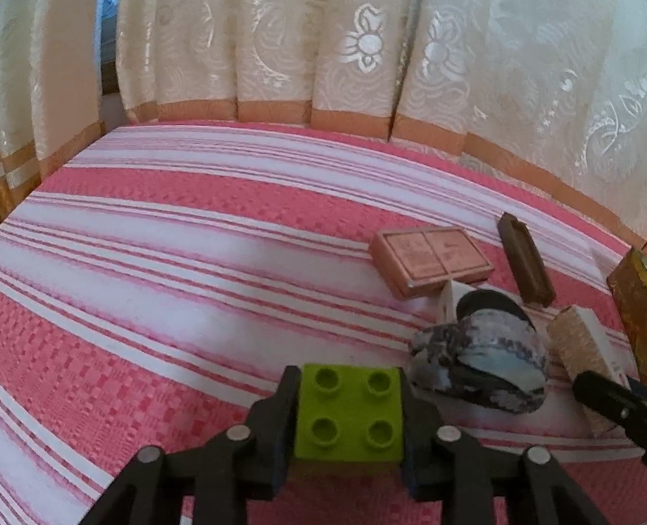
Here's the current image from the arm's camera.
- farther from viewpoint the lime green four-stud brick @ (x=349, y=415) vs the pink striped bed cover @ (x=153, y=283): the pink striped bed cover
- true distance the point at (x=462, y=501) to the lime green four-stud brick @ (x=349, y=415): 42 millimeters
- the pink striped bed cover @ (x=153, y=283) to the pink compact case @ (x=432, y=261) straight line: 160 millimeters
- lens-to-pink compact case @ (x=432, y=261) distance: 166 millimeters
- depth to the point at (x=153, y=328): 134 millimeters
